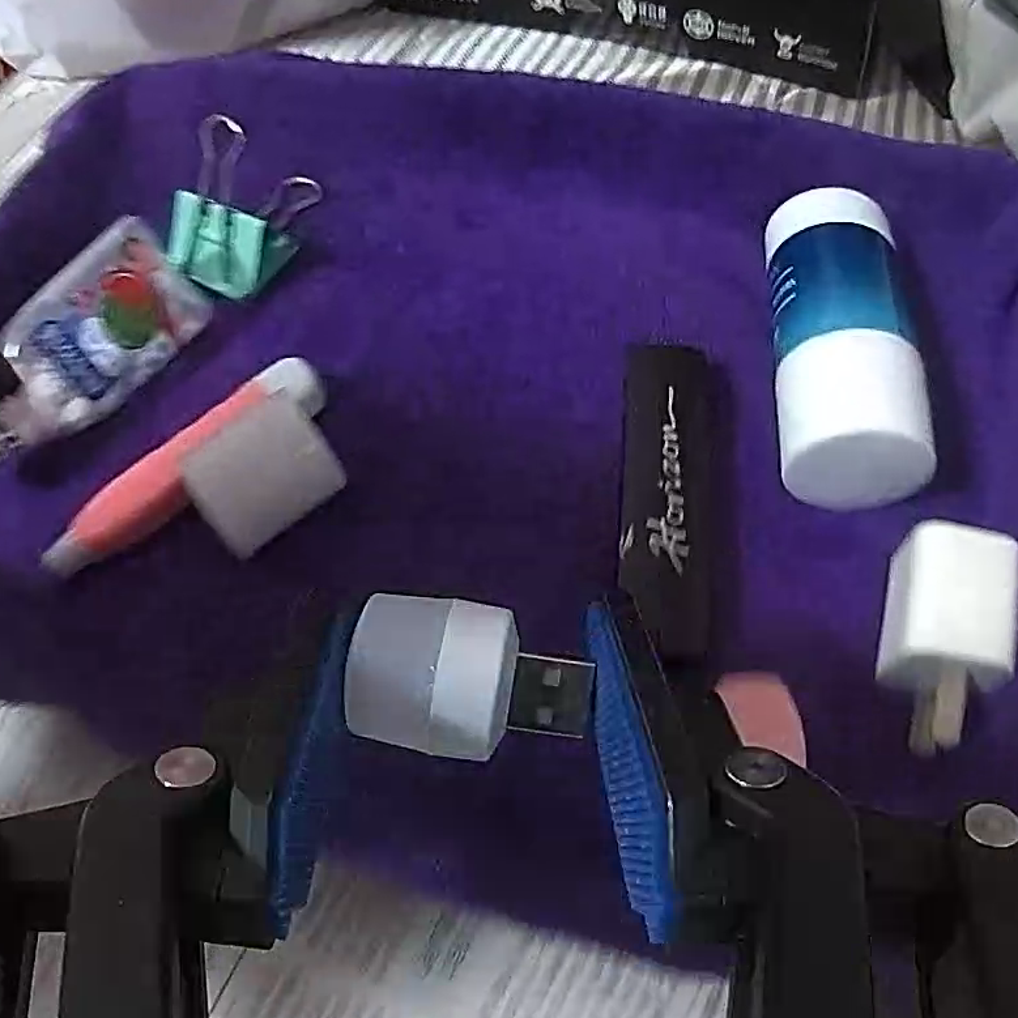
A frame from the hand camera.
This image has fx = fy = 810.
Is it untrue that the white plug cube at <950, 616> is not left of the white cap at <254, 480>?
No.

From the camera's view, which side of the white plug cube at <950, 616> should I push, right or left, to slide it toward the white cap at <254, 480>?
Right.

